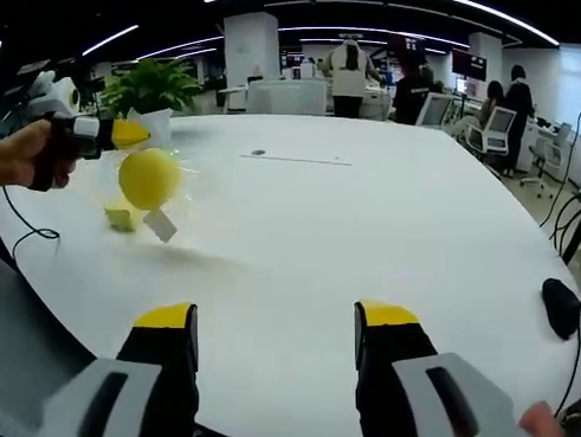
Hey, which is nearer the camera, the spot at pixel (404, 226) or the spot at pixel (139, 181)?
Answer: The closer one is the spot at pixel (139, 181).
Measured from the camera, is the spot at pixel (346, 115) farther than the spot at pixel (398, 8)? Yes or no?
Answer: No
what is distance of the spot at pixel (305, 270) to the camera
A rough figure will do.
Answer: It's 29 cm away.
Which has the larger distance to the camera, the spot at pixel (107, 201) or the spot at pixel (255, 2)?
Answer: The more distant is the spot at pixel (255, 2).
Could you work out the distance between the spot at pixel (404, 226) and the spot at pixel (255, 2)? A rough figure will do.
Answer: They're about 540 cm apart.
